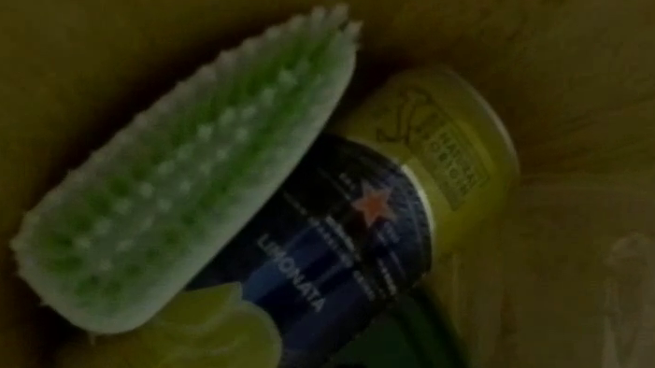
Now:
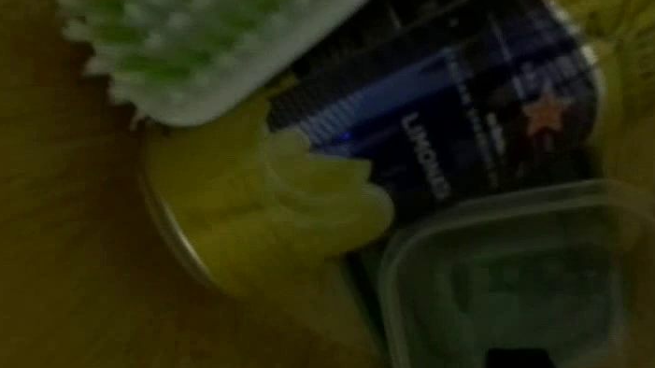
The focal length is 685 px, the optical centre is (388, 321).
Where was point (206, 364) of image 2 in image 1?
out of view
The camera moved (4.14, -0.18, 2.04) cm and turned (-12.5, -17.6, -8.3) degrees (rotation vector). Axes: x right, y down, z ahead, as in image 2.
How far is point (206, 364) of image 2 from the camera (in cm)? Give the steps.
In image 1: out of view, so can't triangulate
Estimated depth ~ 21.8 cm
